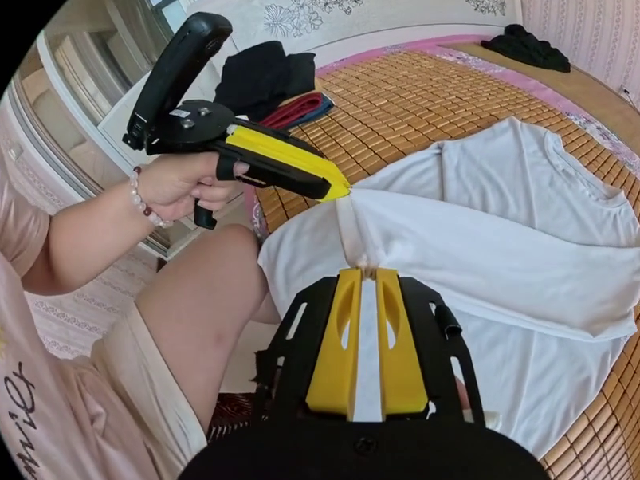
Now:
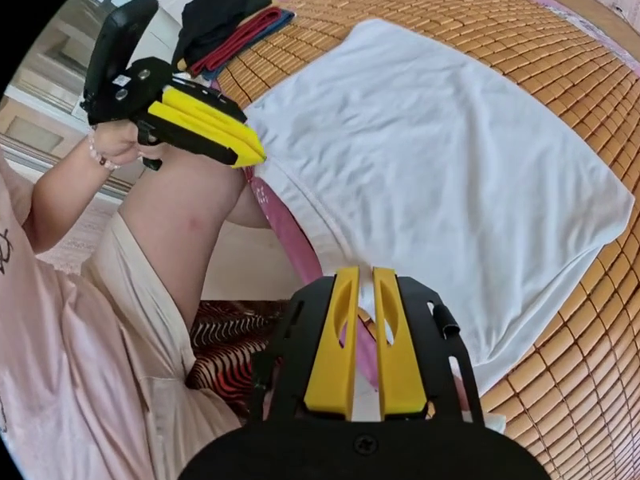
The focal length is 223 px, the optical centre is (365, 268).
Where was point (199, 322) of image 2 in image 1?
[212, 425]
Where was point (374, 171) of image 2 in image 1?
hidden
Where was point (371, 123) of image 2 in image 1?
hidden
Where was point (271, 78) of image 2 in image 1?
hidden
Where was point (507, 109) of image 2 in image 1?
[534, 281]
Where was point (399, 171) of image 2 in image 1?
hidden
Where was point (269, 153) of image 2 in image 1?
hidden
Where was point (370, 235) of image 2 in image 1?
hidden
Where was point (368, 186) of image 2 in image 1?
hidden
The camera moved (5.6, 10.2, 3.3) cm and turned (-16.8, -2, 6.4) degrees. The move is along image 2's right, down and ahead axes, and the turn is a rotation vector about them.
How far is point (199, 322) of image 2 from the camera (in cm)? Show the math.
In image 1: (212, 425)
Lens distortion: too large to triangulate
Depth ≈ 28.9 cm
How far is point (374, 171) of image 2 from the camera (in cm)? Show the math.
In image 1: hidden, so can't triangulate
Depth ≈ 20.2 cm
